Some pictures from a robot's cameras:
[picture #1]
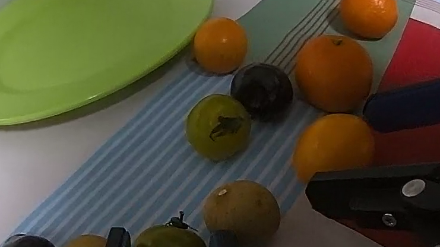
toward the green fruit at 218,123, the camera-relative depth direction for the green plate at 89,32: closer
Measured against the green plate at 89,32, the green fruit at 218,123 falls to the right in the image.
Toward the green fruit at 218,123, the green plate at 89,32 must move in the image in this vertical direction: down.
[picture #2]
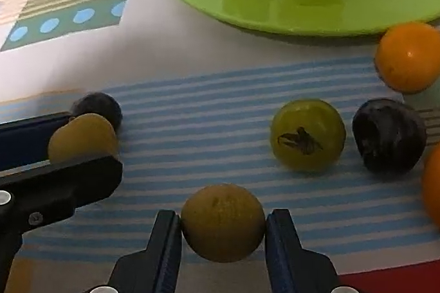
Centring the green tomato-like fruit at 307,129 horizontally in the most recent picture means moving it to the left.
